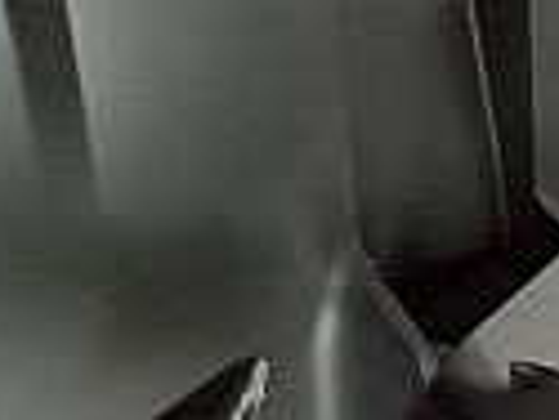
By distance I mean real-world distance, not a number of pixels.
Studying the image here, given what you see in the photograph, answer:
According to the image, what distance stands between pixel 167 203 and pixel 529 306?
0.161 m

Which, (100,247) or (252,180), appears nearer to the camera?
(100,247)

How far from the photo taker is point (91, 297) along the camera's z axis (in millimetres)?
149

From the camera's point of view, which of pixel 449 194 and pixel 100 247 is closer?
pixel 100 247

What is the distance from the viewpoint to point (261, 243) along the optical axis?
186mm

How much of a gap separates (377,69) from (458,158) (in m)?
0.101

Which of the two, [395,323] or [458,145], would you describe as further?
[458,145]

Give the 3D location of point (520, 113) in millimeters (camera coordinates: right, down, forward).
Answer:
(199, -79, 318)

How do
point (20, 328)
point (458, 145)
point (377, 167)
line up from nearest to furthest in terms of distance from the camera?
point (20, 328), point (377, 167), point (458, 145)

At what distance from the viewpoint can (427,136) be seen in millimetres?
287

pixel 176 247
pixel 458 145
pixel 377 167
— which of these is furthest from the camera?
pixel 458 145

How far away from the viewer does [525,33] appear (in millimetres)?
308

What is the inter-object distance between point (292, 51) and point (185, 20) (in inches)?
2.00

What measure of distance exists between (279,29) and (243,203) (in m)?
0.081

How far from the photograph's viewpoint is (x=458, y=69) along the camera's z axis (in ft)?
1.016

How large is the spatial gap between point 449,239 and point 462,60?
5.65 inches

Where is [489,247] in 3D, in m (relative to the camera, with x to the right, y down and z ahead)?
(0.177, 0.032, 0.324)

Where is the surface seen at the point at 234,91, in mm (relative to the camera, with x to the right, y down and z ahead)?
(-19, -51, 175)

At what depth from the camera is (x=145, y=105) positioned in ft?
0.513

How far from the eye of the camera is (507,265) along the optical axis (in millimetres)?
325

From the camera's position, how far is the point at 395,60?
27.4 centimetres

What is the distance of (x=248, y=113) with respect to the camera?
179 mm

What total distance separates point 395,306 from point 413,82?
0.167 metres
